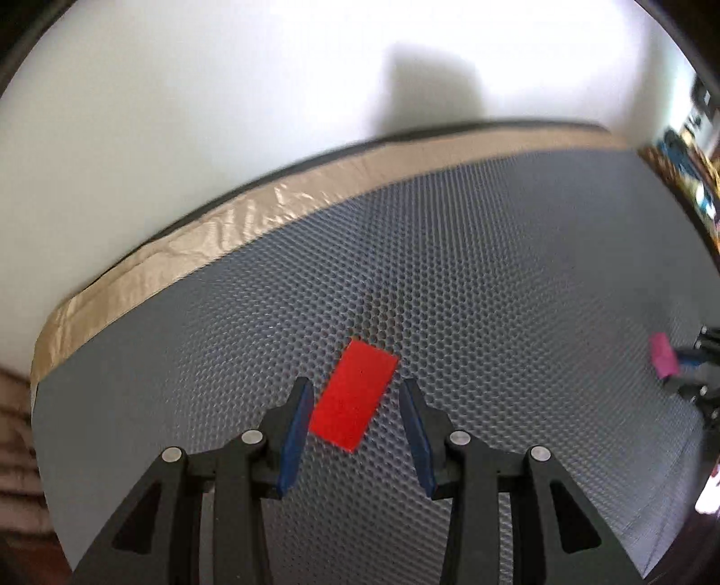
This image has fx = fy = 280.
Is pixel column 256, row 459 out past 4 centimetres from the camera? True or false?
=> True
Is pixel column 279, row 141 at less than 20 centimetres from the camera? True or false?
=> False
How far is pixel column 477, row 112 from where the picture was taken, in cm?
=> 27.7 centimetres
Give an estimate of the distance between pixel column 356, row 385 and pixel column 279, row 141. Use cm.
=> 24.9 centimetres
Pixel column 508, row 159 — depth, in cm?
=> 21.3 centimetres
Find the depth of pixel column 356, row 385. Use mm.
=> 157 millimetres
